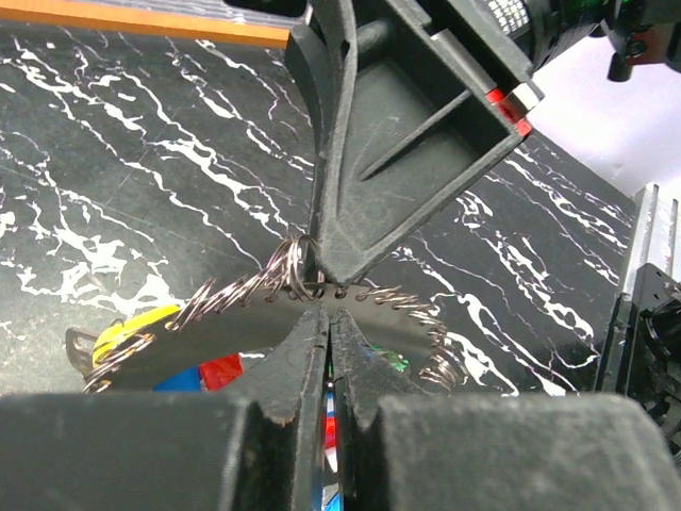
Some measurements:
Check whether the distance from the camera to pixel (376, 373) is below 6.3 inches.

yep

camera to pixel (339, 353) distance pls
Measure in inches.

3.9 inches

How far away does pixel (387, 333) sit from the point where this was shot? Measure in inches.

6.8 inches

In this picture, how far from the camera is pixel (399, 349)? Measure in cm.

18.0 centimeters

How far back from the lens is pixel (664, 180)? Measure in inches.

22.6 inches

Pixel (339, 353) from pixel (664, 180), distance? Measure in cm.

63.4 centimeters

